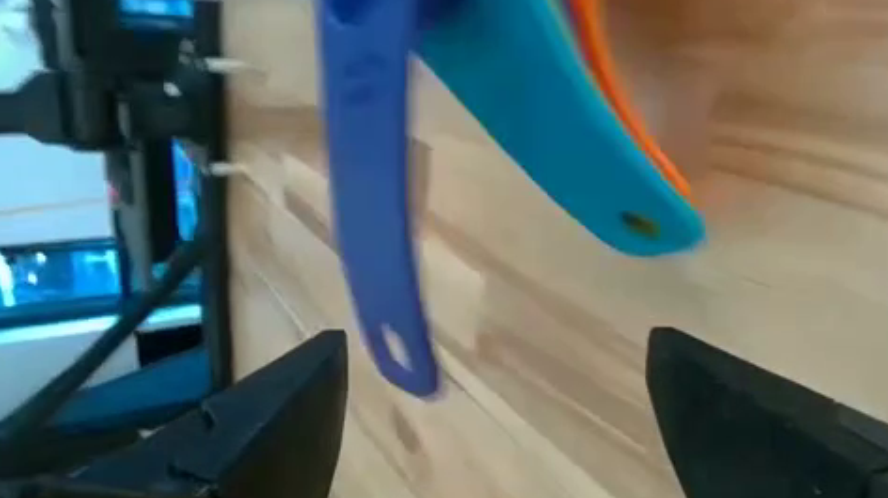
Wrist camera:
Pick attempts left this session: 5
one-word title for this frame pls Handles
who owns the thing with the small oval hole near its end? I can't tell who owns it from the photo.
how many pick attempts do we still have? There are 5 pick attempts left.
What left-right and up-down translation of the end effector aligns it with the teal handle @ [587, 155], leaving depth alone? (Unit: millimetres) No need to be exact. right: 19 millimetres; up: 30 millimetres
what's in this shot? Blue, teal and orange handle-like pieces over a light wood surface, with two black gripper fingers at the bottom and dark equipment at the left.
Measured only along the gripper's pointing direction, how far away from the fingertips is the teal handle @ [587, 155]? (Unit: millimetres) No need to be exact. 30 millimetres
